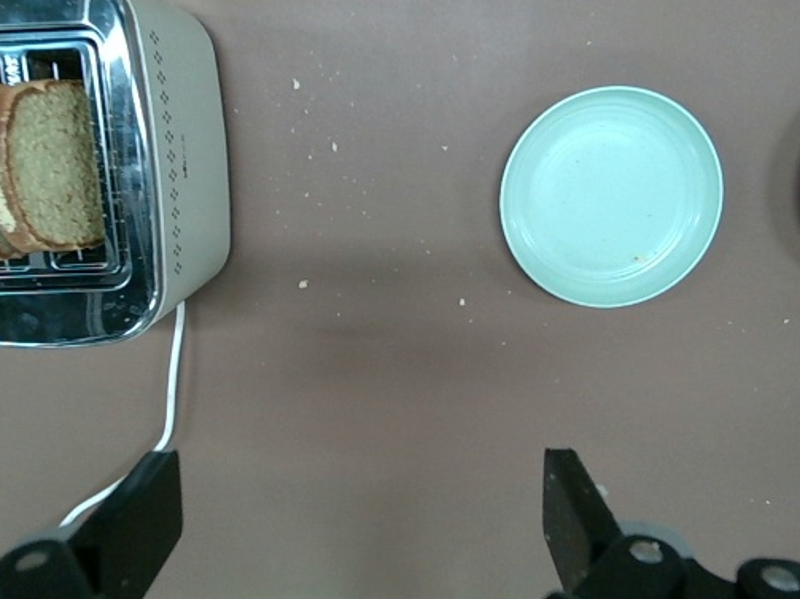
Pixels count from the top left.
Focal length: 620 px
Question: Drag the toaster horizontally toward the nearest side edge of the frame. Which of its sides is at the front, left or right?
Answer: Left

Question: Moving sideways, through which edge could the toaster leave the frame after the shorter trip: left or right?
Answer: Left

